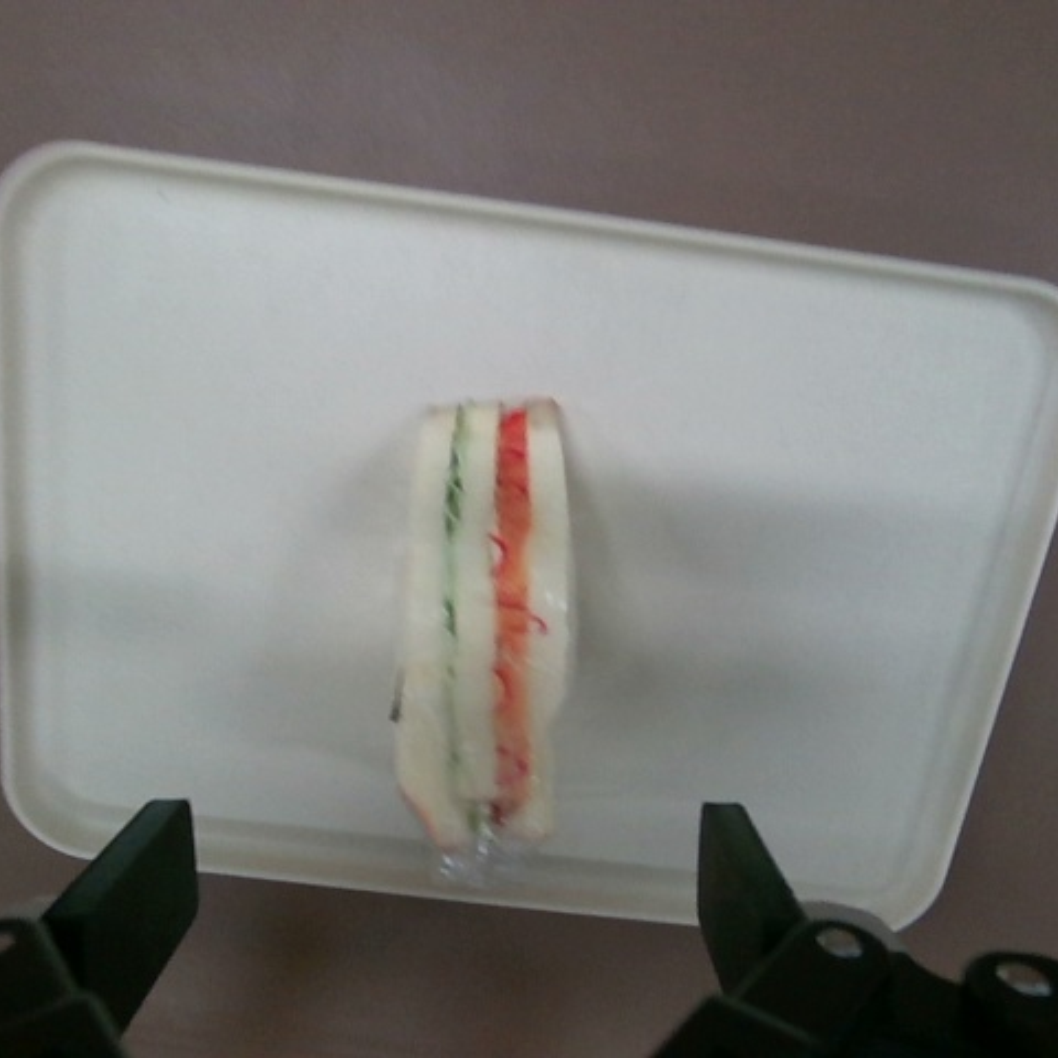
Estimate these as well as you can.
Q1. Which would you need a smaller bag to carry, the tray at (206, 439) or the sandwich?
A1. the sandwich

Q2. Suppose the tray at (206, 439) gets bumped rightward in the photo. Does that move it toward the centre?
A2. yes

